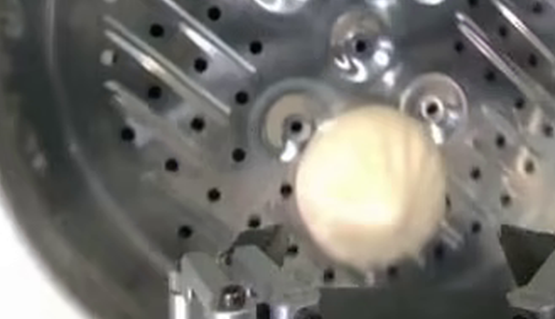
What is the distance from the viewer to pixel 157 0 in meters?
0.28

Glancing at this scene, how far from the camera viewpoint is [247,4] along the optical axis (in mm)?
288

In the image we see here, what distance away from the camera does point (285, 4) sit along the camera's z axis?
0.29 meters

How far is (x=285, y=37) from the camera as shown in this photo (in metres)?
0.29

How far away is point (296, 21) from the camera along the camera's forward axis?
0.29 meters
